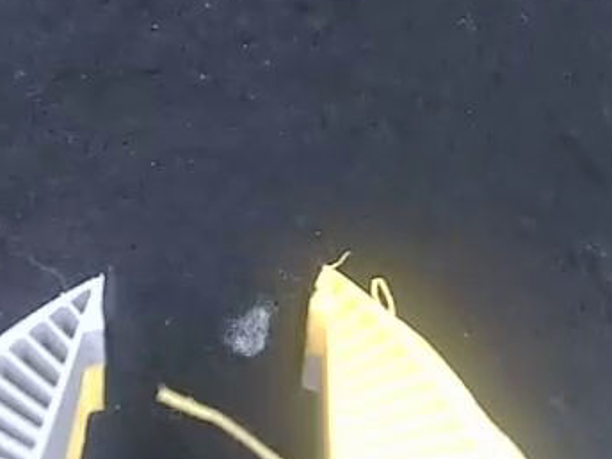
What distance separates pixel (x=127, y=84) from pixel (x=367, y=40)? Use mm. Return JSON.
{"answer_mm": 61}
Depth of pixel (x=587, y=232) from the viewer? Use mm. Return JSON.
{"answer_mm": 222}
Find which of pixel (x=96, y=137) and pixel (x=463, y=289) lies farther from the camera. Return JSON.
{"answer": "pixel (x=463, y=289)"}
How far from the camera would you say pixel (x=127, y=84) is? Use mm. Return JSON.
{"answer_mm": 166}
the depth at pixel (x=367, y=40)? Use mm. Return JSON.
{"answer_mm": 194}
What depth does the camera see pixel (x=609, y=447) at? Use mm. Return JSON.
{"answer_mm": 222}
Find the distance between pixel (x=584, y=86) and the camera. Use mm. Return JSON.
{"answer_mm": 224}
